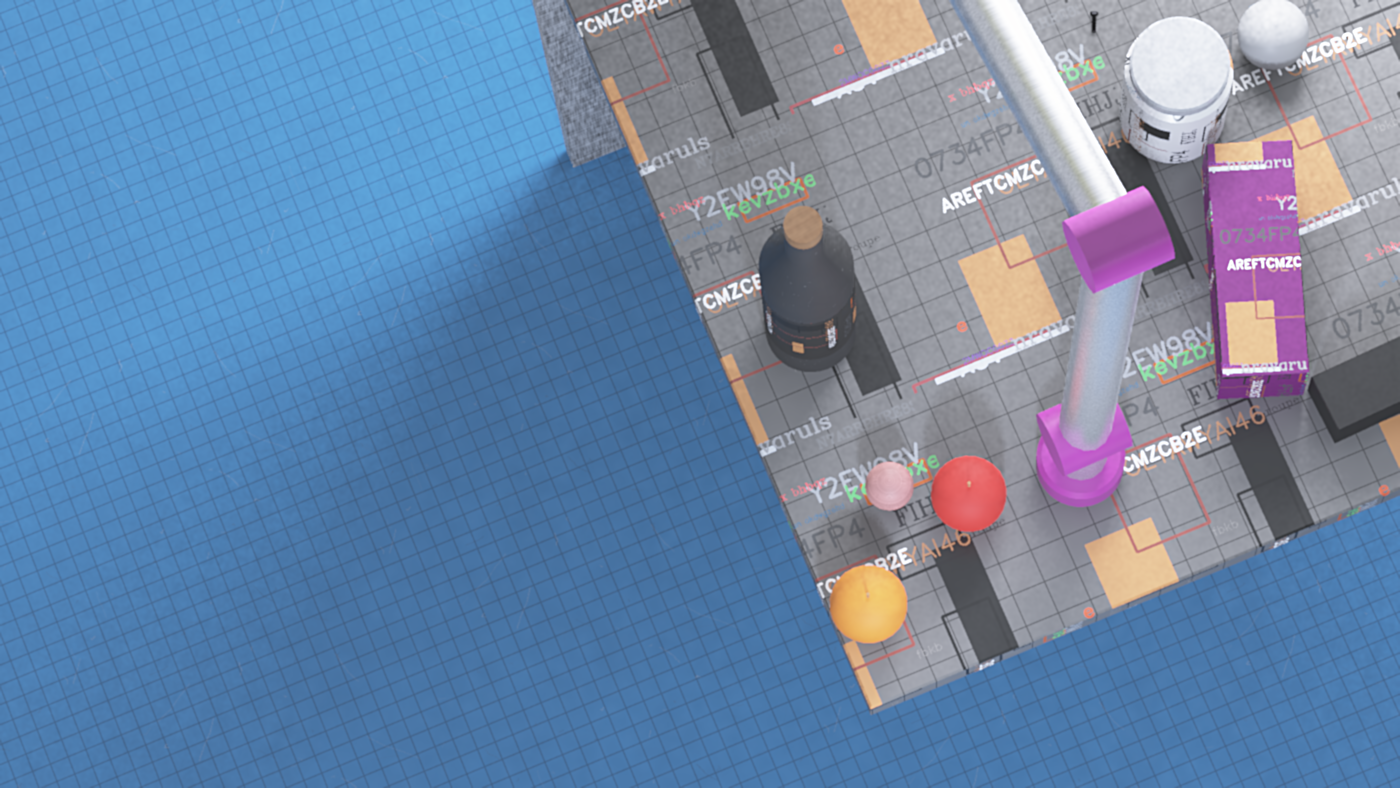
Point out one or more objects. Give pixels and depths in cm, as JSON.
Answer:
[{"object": "jar", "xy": [1175, 90], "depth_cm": 406.4}, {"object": "ball", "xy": [1273, 34], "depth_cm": 415.4}]

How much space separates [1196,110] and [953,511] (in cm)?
37.9

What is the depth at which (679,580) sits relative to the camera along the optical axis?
485.7cm

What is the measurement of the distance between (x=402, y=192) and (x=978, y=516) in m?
1.077

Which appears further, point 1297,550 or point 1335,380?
point 1297,550

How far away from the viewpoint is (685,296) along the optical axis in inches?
194.04

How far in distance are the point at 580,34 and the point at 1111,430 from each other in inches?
23.52

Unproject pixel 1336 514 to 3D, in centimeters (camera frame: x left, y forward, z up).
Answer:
(-52.0, 411.0, -9.8)

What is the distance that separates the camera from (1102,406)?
3.849 meters

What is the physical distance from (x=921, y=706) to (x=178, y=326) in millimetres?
821

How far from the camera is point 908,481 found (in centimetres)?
409.8

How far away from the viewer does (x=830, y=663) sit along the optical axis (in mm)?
4830

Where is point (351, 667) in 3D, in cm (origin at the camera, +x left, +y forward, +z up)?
(33.6, 484.9, -26.4)

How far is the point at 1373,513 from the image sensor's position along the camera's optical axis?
484.5cm

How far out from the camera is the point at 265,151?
498.5 cm

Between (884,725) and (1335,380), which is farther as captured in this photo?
(884,725)

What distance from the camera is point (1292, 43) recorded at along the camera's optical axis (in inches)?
163.73
